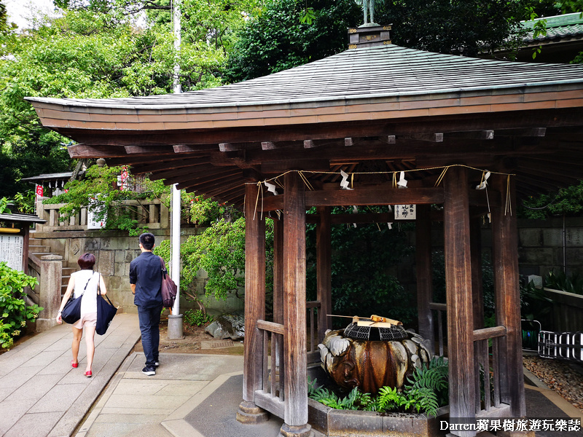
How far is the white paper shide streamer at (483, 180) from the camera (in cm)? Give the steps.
Opposite edges: (488, 170), (478, 189)
Real size: about 22.1 cm
Size in pixels = sqrt((488 - 478)^2 + (189 - 170)^2) = 21 px
Focal length: about 400 px
Depth = focal length * real size / size in pixels = 400 * 22.1 / 21 = 421.0 cm
